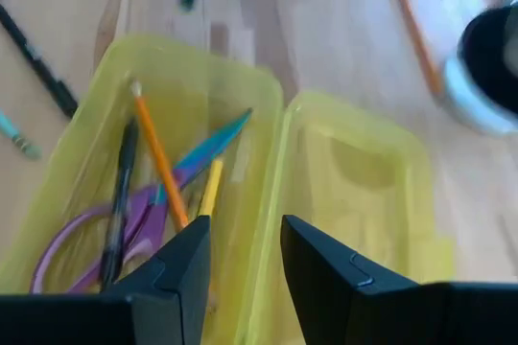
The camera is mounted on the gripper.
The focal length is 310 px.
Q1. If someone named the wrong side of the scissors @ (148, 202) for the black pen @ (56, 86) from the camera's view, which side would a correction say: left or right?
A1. Left.

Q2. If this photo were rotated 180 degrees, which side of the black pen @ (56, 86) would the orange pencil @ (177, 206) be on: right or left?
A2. Left.

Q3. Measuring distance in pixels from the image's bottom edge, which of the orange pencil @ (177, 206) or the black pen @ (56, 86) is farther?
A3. The black pen.

